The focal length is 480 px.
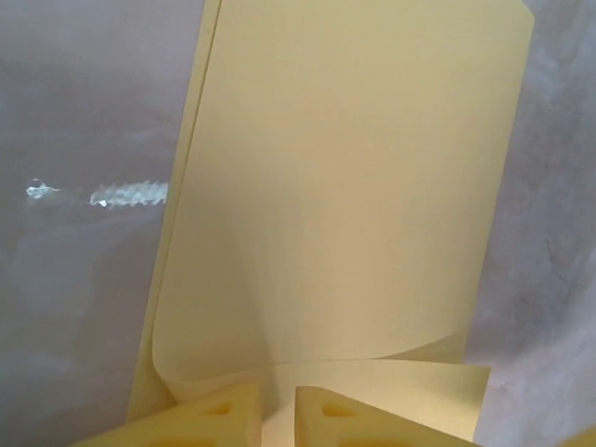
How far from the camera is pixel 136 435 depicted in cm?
6.8

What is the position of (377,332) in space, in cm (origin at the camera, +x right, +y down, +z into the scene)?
(1.9, 2.6, 11.4)

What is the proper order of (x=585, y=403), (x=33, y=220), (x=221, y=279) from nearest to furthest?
(x=33, y=220) → (x=221, y=279) → (x=585, y=403)

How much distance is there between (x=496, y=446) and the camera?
0.16 m

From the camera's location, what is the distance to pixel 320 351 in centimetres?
10.3

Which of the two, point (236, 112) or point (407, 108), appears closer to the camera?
point (236, 112)

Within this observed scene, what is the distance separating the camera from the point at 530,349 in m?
0.17

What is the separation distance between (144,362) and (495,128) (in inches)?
4.34

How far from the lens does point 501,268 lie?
5.81 inches

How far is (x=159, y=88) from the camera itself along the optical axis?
0.07 metres

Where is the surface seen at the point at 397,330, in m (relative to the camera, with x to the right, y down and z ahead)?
(0.024, 0.026, 0.119)

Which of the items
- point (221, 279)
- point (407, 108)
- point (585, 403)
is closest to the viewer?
point (221, 279)

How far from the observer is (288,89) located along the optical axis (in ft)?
0.29

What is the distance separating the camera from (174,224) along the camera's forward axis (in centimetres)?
7.9

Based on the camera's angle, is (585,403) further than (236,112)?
Yes

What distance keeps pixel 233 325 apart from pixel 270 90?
43 millimetres

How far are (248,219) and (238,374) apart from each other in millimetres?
30

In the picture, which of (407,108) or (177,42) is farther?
(407,108)

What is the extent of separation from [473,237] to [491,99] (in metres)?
0.04

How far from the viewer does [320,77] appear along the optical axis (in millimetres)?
94

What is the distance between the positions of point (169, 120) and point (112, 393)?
1.77 inches

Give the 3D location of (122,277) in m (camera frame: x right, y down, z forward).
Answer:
(-0.028, 0.009, 0.074)
